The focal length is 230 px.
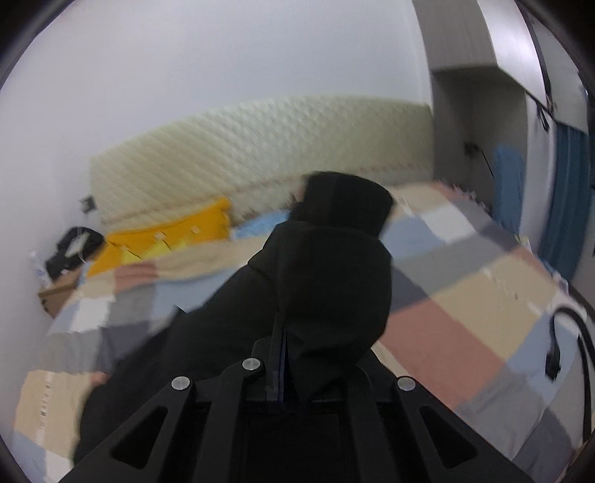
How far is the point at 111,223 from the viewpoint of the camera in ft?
2.753

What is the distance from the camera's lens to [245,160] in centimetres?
86.4

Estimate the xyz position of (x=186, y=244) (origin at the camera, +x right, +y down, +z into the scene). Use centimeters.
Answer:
(-34.1, -4.7, 66.7)

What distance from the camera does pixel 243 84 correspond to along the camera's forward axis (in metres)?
0.762

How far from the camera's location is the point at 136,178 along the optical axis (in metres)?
0.786

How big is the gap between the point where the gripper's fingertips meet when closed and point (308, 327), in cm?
5.1

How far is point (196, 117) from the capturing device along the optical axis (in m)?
0.742

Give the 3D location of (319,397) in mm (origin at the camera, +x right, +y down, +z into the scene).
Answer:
(8, 45, 64)

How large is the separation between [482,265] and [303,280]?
68.6 cm

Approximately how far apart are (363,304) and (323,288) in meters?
0.016

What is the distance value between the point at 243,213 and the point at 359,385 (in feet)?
3.143

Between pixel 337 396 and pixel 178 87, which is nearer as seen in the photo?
pixel 337 396

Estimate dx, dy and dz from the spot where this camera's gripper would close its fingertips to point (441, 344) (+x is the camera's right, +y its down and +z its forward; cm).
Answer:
(27.3, 12.3, 20.8)

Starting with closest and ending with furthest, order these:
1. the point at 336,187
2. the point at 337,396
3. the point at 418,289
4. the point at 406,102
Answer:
the point at 337,396
the point at 336,187
the point at 418,289
the point at 406,102

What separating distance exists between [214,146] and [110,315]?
73.3 cm

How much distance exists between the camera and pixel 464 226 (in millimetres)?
652

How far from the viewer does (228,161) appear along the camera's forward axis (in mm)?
853

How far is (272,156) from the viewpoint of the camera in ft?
2.870

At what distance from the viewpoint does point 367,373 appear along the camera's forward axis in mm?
69

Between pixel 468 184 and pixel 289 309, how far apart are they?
1587 mm

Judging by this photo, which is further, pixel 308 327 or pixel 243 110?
pixel 243 110

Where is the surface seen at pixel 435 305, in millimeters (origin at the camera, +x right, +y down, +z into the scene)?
(306, 101, 423)

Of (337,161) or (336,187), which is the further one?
(337,161)

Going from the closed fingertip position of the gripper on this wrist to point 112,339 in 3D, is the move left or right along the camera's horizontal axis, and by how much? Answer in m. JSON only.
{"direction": "left", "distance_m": 0.459}

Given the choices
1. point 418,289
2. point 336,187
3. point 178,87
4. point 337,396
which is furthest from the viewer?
point 178,87

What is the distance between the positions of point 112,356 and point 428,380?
2.115ft

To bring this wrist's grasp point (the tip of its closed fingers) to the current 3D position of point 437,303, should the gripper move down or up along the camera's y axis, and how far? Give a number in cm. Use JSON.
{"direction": "down", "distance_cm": 6.3}
